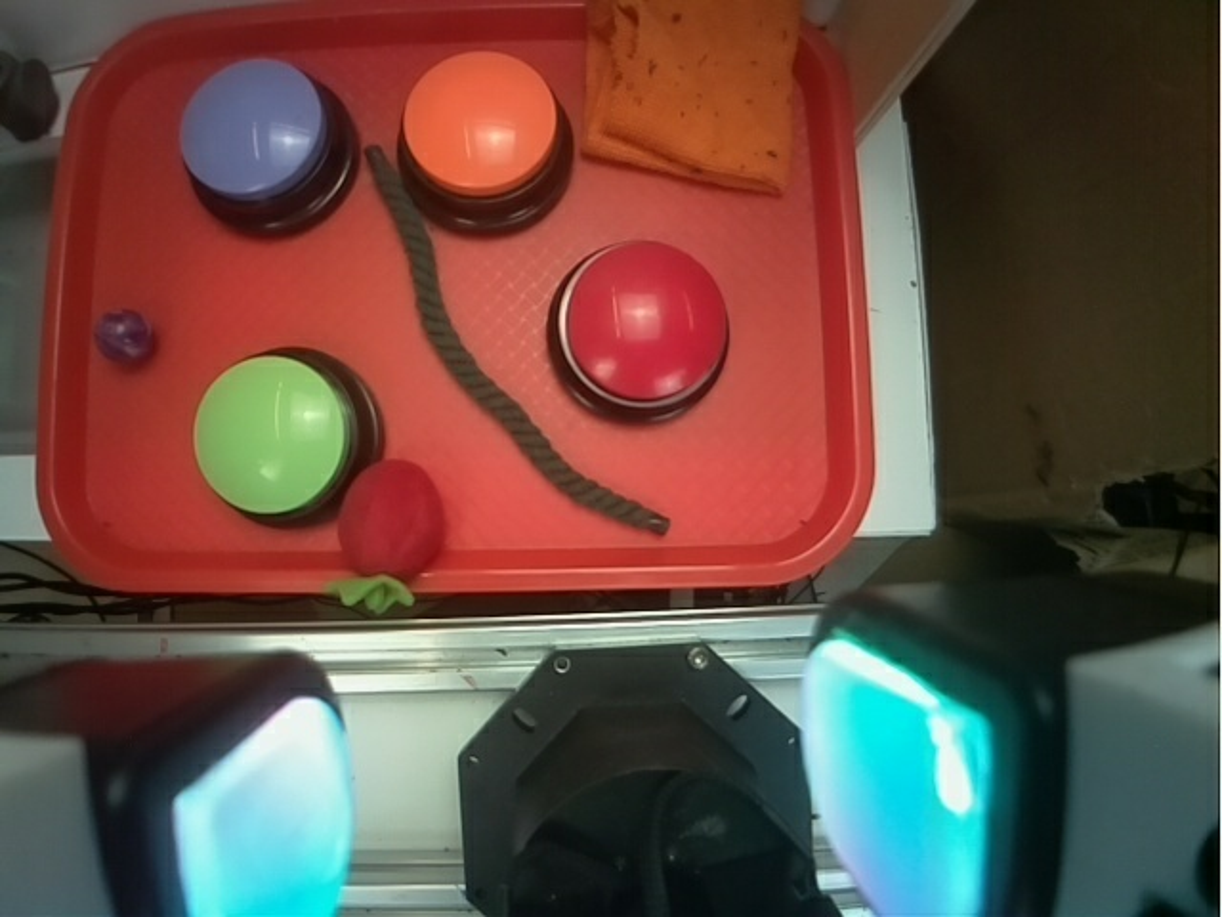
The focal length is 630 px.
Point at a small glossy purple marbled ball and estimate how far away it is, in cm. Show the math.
Pixel: (125, 339)
Edges: (94, 338), (153, 338)
Size in the image = 153 - 94 = 59 px
Physical size ≈ 2.6 cm
Distance from the camera = focal length × physical size / size in the image = 630 × 2.6 / 59 = 27.8 cm
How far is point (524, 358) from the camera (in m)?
0.305
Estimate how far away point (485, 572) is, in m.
0.288
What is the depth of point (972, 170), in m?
0.292
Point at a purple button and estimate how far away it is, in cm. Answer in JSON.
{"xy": [266, 134], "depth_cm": 27.6}
